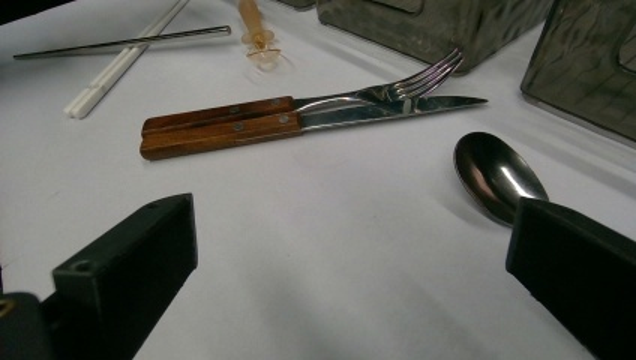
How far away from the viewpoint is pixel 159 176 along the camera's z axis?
18.9 cm

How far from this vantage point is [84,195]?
18.8 cm

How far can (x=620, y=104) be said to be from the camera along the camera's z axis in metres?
0.153

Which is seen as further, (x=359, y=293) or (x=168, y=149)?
(x=168, y=149)

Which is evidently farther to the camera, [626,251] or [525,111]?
[525,111]

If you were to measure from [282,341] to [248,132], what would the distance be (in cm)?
11.6

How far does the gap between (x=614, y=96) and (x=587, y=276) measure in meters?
0.135

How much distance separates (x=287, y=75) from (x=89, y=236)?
159 millimetres

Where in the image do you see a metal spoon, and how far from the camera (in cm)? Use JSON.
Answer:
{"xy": [500, 176], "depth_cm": 13.7}

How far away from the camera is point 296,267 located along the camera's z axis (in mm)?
139

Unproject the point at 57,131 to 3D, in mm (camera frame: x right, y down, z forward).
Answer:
(-190, -36, 237)

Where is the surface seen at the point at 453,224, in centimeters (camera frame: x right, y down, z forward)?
(5.9, 1.9, 14.1)

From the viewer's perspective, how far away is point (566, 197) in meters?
0.142

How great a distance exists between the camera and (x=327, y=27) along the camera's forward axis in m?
0.278

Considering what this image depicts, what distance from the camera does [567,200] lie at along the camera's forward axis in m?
0.142

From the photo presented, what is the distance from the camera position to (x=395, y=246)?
0.139 meters

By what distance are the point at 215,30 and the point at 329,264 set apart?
0.809ft

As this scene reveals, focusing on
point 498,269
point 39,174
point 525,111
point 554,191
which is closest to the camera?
point 498,269
